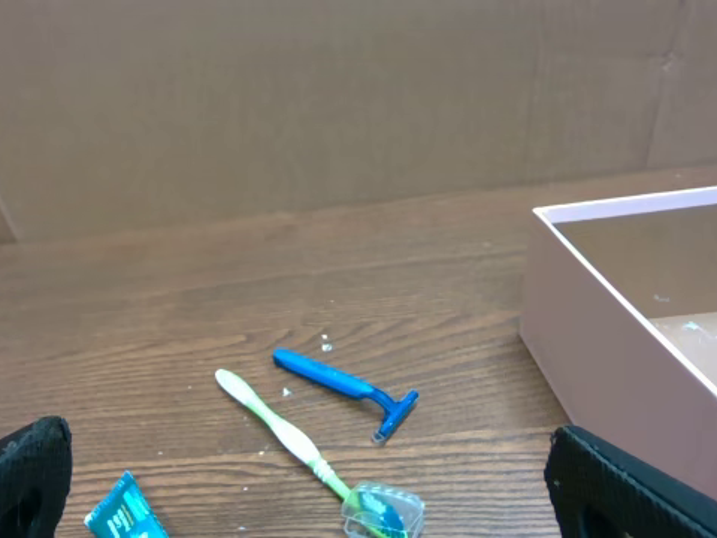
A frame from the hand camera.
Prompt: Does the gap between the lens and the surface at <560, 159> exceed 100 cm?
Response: no

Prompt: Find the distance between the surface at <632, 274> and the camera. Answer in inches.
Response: 13.8

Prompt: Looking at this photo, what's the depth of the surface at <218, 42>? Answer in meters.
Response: 0.509

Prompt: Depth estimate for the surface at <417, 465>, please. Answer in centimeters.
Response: 28.3

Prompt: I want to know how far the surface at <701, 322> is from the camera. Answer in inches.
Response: 14.7

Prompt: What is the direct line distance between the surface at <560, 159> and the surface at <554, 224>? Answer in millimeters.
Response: 330

